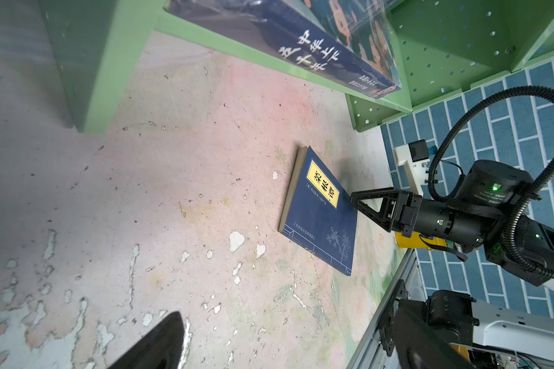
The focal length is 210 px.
- In 'the shelved navy book located at (318,223) is ___ the camera than the large cartoon book located at (320,28)', which phrase, farther from or closer to, would make the sentence right?
- farther from
- If two balls were rolled at equal speed straight from the camera, one to the shelved navy book located at (318,223) and one to the large cartoon book located at (320,28), which object would be hit first, the shelved navy book located at (318,223) or the large cartoon book located at (320,28)?
- the large cartoon book
